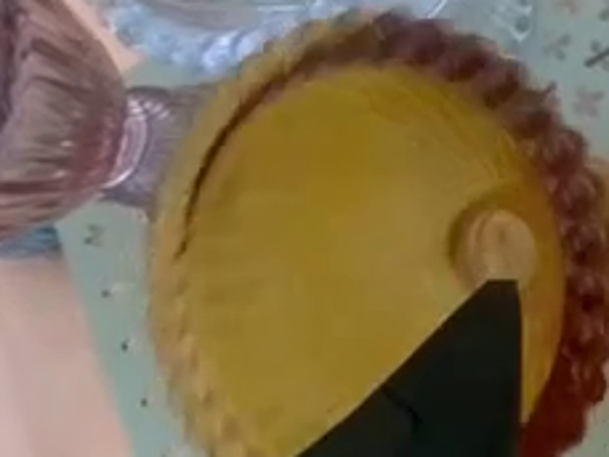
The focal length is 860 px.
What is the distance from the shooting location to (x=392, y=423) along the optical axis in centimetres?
6.9

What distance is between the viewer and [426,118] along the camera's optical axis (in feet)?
0.398

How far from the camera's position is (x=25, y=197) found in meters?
0.163

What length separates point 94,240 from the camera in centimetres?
25.7

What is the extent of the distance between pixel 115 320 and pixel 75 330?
0.198 m

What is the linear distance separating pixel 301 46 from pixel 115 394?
0.499ft

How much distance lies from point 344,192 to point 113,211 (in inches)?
5.45

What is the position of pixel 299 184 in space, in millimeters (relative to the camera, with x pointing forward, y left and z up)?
(128, 0, 6)

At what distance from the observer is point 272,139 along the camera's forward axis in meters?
0.127

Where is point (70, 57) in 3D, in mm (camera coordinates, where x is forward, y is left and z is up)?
(163, 40, 31)

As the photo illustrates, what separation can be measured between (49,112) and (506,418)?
108mm

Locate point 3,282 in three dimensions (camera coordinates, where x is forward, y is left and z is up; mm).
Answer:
(465, 143, -26)

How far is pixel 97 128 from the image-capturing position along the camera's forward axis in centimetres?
18.0

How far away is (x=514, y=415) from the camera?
87 mm

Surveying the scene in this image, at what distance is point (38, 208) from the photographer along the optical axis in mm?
171

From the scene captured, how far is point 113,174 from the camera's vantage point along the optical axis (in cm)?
19.4

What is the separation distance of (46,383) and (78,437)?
1.24 inches
